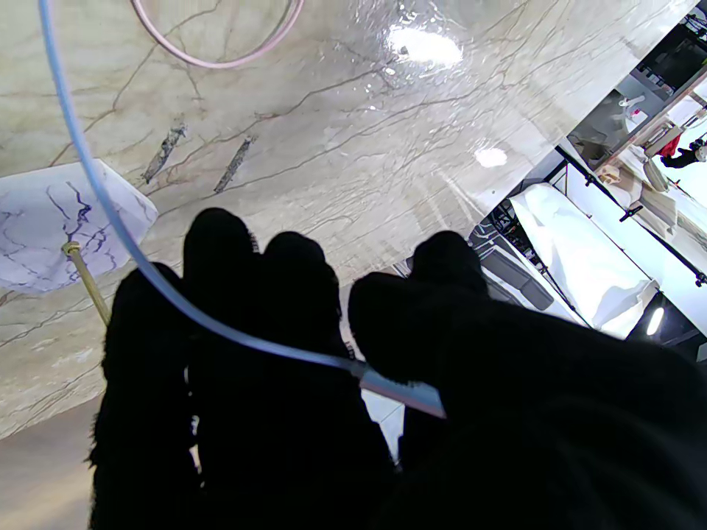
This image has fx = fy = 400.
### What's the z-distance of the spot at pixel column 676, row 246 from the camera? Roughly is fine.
1.85 m

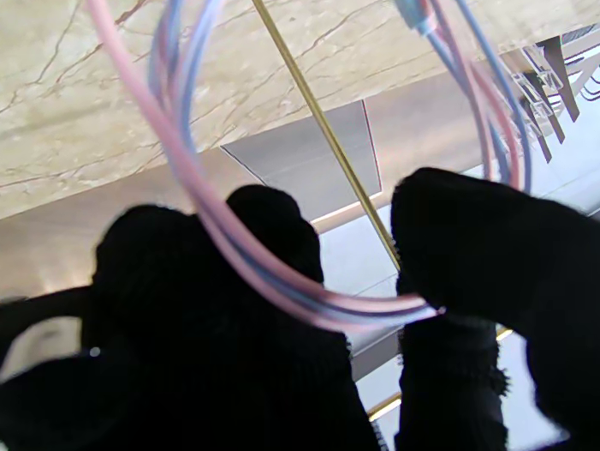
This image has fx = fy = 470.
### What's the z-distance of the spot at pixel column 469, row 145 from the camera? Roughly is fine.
0.70 m

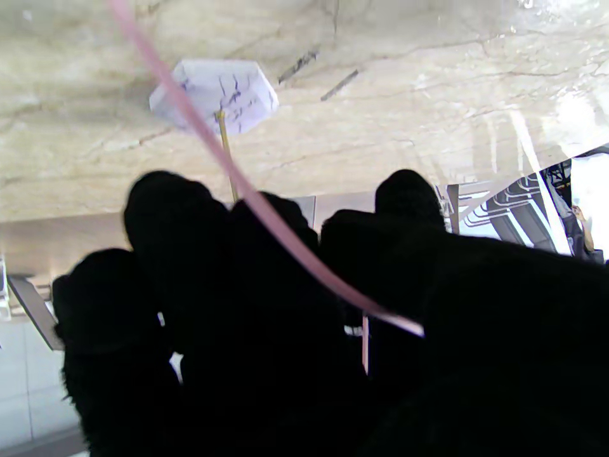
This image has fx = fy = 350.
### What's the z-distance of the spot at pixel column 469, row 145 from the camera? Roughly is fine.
0.55 m

